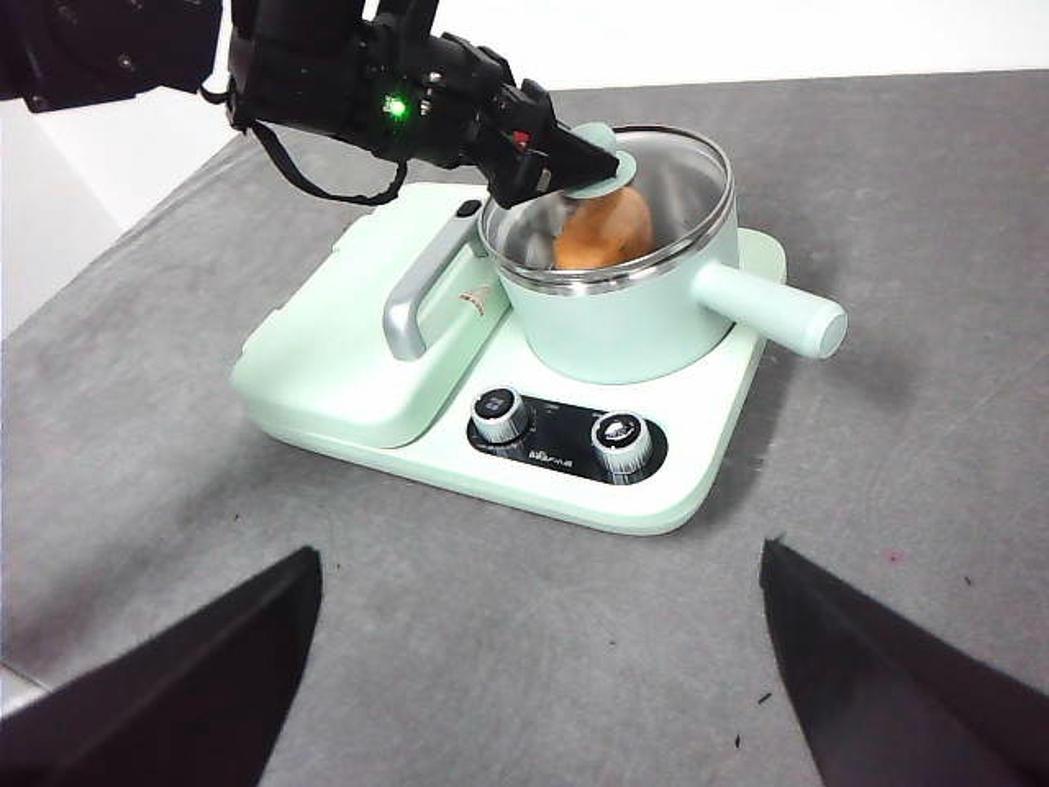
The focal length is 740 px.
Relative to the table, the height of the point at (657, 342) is 0.086 meters.
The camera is 0.403 meters above the table.
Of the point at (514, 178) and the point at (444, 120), the point at (444, 120) is higher.
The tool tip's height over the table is 0.296 meters.
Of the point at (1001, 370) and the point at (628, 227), the point at (1001, 370) is lower.
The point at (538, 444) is 0.057 meters above the table.
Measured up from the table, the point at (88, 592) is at 0.000 meters.
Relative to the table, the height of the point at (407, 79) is 0.259 meters.
